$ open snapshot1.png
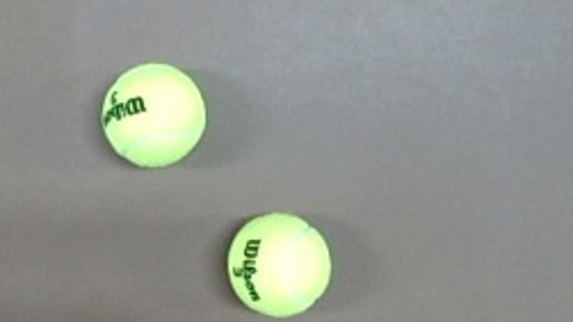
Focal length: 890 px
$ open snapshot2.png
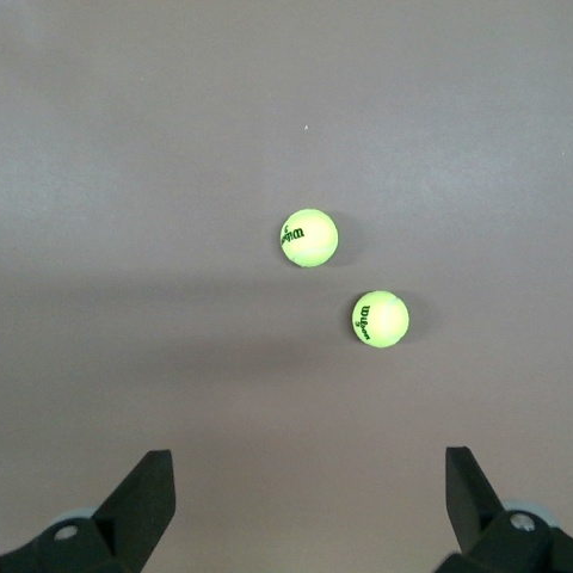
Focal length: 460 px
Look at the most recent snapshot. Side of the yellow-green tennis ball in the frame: right.
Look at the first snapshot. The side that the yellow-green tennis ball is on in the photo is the left.
